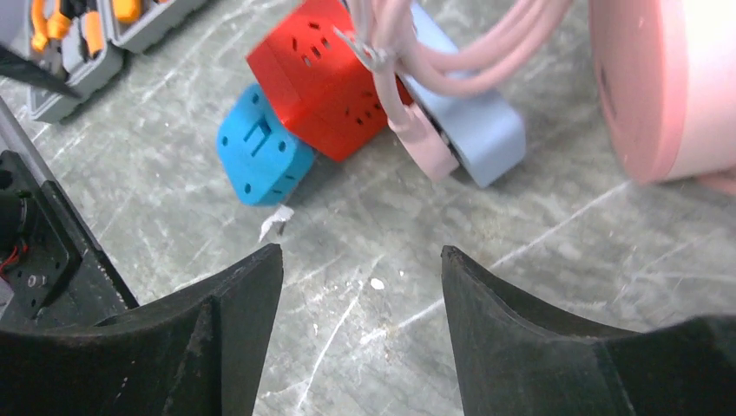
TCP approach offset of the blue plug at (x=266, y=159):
76 mm
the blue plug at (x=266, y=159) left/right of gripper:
left
